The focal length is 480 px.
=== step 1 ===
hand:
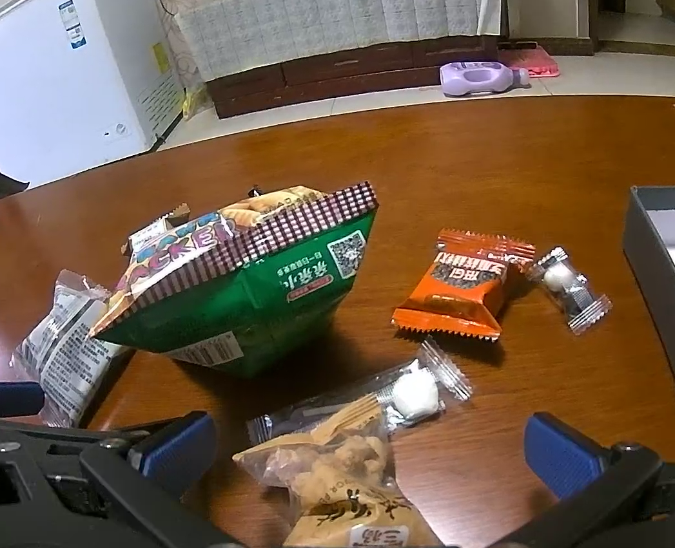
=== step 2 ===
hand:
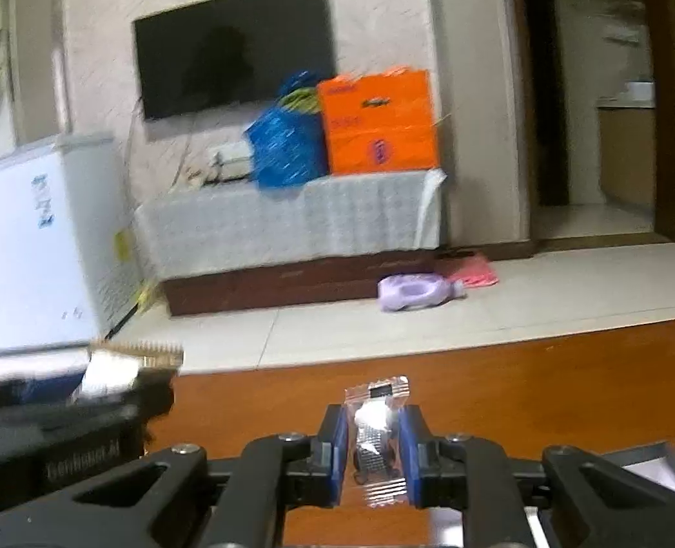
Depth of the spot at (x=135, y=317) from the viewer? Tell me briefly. Approximately 90.5 in.
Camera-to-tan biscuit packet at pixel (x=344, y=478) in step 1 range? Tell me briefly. Estimated at 6.2 in.
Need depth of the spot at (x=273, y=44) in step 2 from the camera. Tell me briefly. Maybe 85.5 in.
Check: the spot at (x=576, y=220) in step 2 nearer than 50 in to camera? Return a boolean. false
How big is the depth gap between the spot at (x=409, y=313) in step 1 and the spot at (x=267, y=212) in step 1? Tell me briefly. 2.2 in.
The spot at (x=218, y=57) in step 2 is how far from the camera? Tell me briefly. About 86.5 in.
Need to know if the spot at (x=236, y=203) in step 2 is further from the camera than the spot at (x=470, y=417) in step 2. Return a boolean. true
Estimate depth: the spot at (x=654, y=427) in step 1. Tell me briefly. 7.1 in.
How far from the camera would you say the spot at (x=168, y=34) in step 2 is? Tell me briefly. Roughly 84.8 in from the viewpoint.
